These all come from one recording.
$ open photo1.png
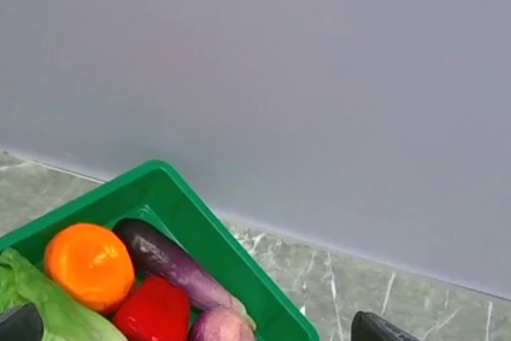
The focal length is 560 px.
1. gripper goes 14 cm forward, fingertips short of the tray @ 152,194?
Yes.
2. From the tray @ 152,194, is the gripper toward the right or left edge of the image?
right
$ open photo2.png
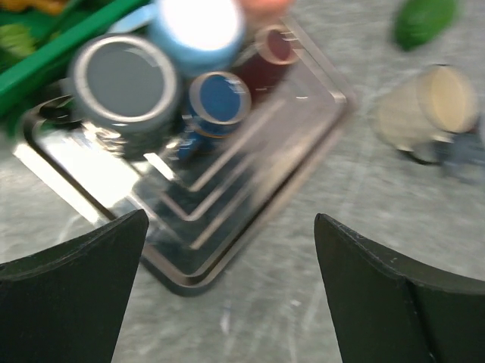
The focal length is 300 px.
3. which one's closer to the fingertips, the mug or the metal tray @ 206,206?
mug
